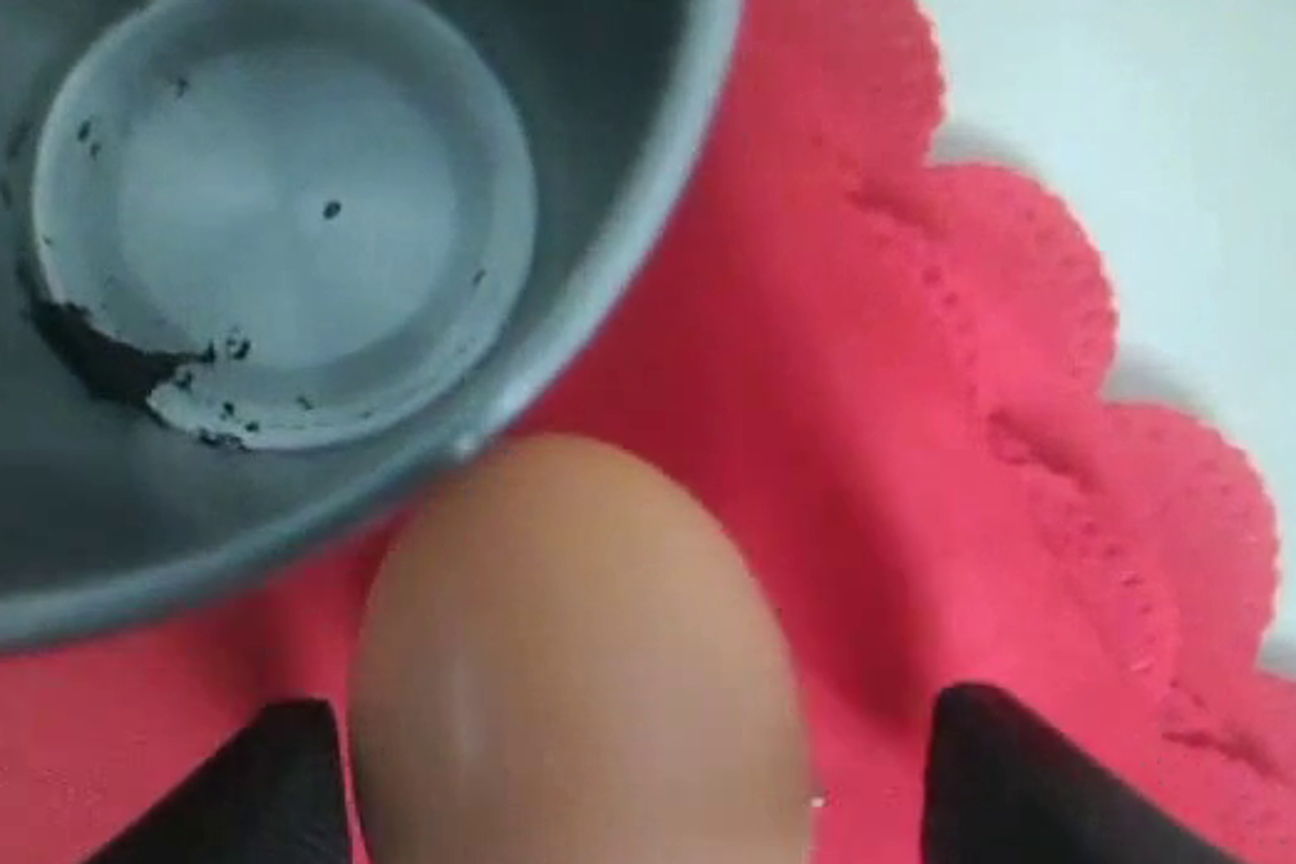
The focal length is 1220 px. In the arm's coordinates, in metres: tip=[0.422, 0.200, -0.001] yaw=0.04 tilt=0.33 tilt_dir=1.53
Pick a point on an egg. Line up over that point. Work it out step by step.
Egg: pixel (572, 738)
Going straight down, the gripper lands at: (633, 783)
Error right in the picture ≈ -0.007 m
Error up in the picture ≈ 0.010 m
Picture right, in the arm's axes = (cos(yaw), sin(yaw)) = (cos(0.04), sin(0.04)) = (0.999, 0.040)
Picture up, in the arm's axes = (-sin(yaw), cos(yaw)) = (-0.040, 0.999)
Move = error right · picture right + error up · picture up = -0.007 · (0.999, 0.040) + 0.010 · (-0.040, 0.999) = (-0.007, 0.010) m
Target = tip + move = (0.422, 0.200) + (-0.007, 0.010) = (0.415, 0.210) m
Length of the move = √((-0.007)² + 0.010²) = 0.012 m
Lined up already (within 0.02 m)? 0.012 < 0.02, so yes
